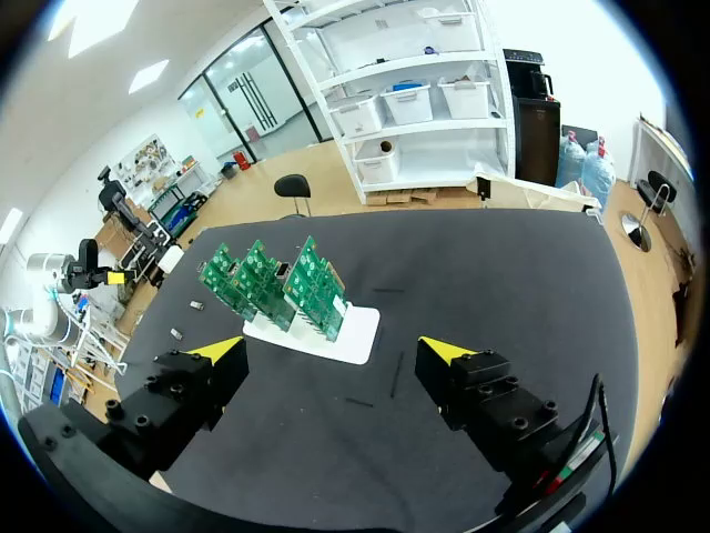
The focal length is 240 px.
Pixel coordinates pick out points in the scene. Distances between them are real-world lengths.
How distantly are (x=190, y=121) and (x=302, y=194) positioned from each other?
430.0 cm

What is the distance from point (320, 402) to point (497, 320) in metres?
0.241

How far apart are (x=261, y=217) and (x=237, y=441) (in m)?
2.310

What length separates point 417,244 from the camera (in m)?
0.365

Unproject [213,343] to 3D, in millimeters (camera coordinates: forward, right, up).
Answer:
(383, -243, -163)

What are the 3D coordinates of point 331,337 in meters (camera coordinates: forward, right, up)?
(0.263, -0.010, -0.091)

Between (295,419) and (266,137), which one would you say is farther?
(266,137)

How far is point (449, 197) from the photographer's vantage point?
1505mm

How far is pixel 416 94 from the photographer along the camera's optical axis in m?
1.018

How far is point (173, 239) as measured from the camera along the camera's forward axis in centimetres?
276.1

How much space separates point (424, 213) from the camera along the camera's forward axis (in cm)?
40.8

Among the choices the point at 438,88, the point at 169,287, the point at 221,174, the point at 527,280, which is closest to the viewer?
the point at 527,280

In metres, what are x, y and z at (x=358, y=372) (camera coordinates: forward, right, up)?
(0.263, 0.023, -0.139)

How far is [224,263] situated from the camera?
0.299m

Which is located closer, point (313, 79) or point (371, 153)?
point (313, 79)

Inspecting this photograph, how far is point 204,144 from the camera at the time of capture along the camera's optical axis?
3827 mm

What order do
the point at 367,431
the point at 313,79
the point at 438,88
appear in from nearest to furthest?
the point at 367,431 < the point at 313,79 < the point at 438,88

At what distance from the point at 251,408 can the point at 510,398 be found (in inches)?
13.16

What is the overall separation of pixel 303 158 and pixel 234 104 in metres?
1.807

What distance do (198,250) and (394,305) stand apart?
68.0 cm

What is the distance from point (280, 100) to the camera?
2.953 m

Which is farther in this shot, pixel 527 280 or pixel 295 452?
pixel 527 280

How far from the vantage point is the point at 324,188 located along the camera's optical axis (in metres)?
2.236
